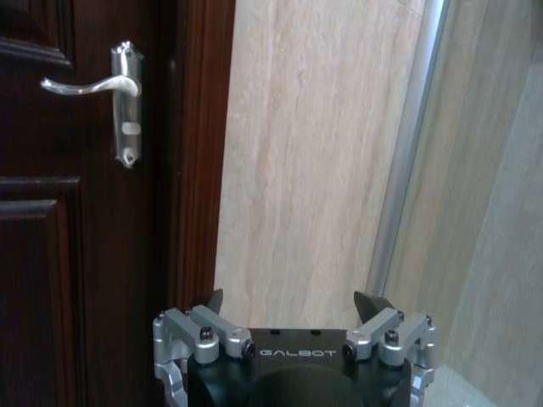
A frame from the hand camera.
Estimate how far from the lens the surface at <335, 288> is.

72.4 centimeters

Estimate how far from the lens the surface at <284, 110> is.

52.0 centimeters

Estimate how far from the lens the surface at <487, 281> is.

127.8 centimeters

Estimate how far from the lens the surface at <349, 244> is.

71.6 centimeters

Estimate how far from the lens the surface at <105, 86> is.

39.9 centimeters

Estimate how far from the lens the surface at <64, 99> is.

41.9 centimeters

